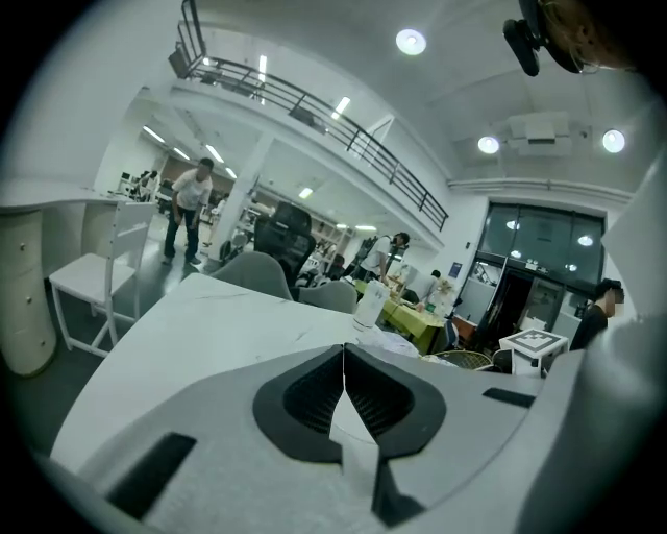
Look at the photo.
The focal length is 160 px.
(1) Using depth, how far is pixel 240,335 from pixel 289,134 (m)?
Solution: 3.37 m.
(2) Guess how far pixel 300,239 is from the lens. (Unit: m)
Solution: 1.14 m.
(3) In this photo, does pixel 312,164 lie less than 6 m from the point the shot was taken from?
Solution: Yes.
(4) So how much further back is pixel 445,231 than pixel 475,236, then (m)?
Solution: 0.93 m.
(5) Let me know the depth of pixel 289,134. (Unit: m)
Solution: 2.32 m.
(6) From this vantage point, how far off is pixel 281,237 (m)?
Solution: 1.13 m.
(7) Find the real distance, not the image one, between pixel 281,237 and pixel 445,231. (Unit: m)
Solution: 5.82 m.
